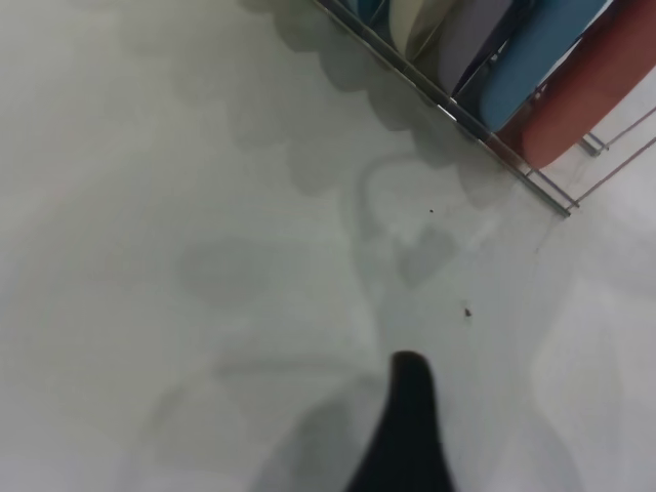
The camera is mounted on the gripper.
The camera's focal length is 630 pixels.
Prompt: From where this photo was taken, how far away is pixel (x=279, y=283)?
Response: around 0.297 m

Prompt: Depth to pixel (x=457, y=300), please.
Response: around 0.342 m

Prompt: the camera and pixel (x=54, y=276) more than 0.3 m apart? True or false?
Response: false

